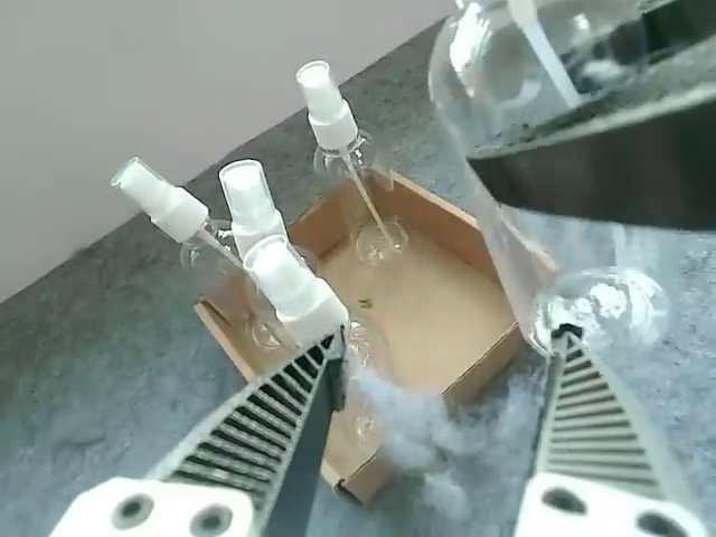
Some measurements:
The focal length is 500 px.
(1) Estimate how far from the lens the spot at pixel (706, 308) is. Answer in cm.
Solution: 26.5 cm
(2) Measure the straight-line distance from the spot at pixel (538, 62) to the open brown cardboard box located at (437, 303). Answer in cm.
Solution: 22.3 cm
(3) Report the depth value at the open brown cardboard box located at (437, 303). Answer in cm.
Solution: 31.0 cm
